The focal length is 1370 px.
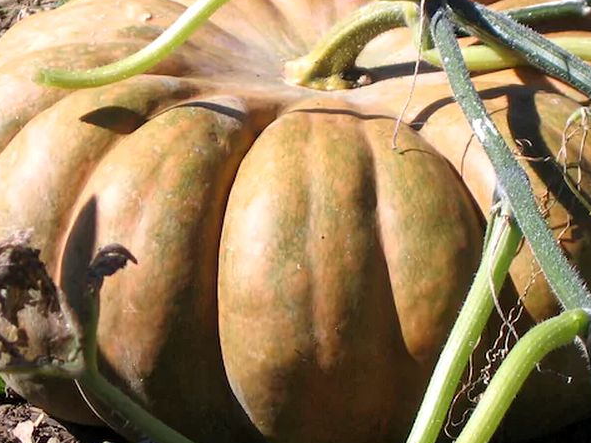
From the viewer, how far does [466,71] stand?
7.61 feet

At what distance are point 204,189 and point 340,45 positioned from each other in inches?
17.4

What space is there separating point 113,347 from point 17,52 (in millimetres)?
689

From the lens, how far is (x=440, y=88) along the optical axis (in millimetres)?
2559

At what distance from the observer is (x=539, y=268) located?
7.59ft

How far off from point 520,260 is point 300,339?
40 centimetres

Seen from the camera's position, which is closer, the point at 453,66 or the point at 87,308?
the point at 87,308

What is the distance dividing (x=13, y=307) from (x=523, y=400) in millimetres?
957

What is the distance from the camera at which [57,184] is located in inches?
93.4

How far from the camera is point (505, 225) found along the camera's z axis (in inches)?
87.1

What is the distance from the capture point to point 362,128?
2426 millimetres

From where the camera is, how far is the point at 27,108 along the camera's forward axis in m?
2.50

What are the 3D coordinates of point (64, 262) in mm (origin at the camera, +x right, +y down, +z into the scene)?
(-390, 69, 2325)

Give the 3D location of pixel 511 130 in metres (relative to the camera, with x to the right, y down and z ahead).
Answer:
(0.38, -0.16, 2.43)

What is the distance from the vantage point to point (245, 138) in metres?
2.43

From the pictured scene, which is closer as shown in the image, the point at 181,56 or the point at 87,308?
the point at 87,308

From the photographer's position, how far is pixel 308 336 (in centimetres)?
227

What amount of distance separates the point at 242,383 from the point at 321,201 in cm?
34

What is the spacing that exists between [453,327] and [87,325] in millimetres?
669

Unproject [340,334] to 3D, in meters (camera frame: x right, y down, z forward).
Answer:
(0.07, 0.19, 2.27)
